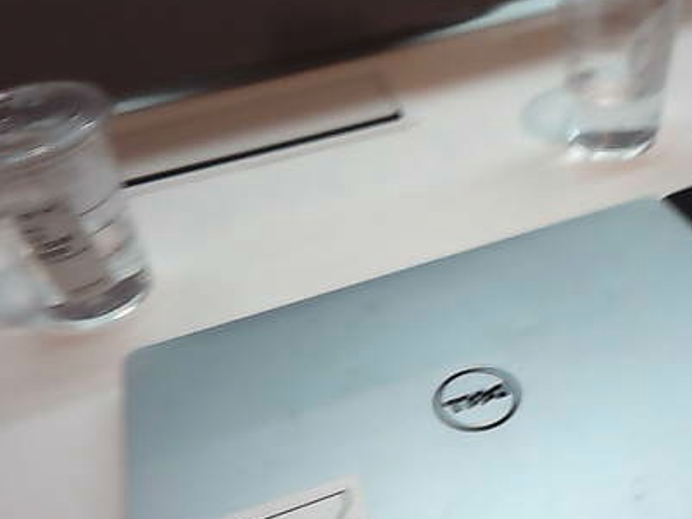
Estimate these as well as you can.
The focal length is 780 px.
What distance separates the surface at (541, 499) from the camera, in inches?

12.3 in.

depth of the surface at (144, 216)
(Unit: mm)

599 mm.

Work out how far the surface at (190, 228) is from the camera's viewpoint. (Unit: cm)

57.4 cm.

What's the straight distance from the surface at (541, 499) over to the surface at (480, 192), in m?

0.276 m.

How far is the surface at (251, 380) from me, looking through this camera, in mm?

404 mm.

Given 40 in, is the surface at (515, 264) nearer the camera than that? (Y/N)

Y.

